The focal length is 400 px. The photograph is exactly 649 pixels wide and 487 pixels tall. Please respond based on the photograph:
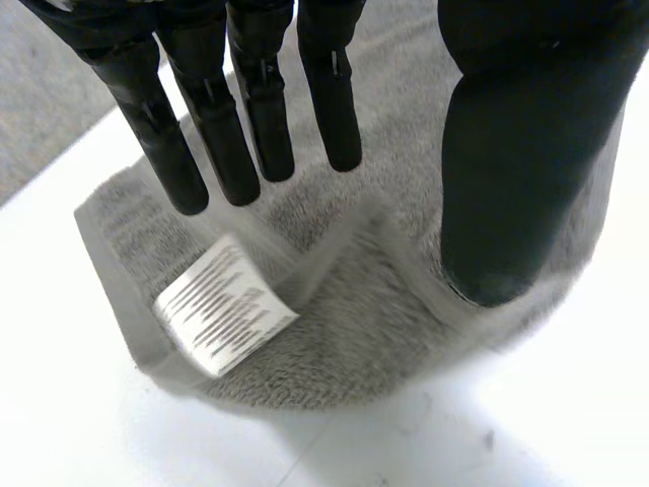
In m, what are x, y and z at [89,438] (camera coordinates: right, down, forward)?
(-0.133, 0.108, 0.222)

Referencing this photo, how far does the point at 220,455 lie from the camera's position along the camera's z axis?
0.604 feet

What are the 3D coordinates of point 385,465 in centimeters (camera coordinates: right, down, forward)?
(2.3, 8.4, 15.1)

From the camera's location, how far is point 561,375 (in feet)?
0.481

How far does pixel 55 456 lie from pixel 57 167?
410 mm

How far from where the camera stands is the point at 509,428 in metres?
0.143

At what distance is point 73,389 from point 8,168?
0.400 meters

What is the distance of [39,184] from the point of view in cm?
50.2

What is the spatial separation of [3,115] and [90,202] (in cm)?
25.5

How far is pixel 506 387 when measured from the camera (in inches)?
5.94

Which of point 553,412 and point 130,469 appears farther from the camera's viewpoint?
point 130,469

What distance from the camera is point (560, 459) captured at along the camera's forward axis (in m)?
0.132

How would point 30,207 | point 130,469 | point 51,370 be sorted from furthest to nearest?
point 30,207
point 51,370
point 130,469

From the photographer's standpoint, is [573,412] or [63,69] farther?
[63,69]

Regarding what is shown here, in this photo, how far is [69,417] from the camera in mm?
238

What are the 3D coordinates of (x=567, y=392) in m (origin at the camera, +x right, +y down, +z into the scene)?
(0.088, 0.053, 0.143)

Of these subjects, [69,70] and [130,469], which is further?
[69,70]

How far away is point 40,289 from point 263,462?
0.286m

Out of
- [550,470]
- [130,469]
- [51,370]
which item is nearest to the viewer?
[550,470]

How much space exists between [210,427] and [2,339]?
0.239 meters

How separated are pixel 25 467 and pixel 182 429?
10.8cm

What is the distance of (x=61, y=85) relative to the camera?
508mm

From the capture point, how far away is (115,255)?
0.296 metres
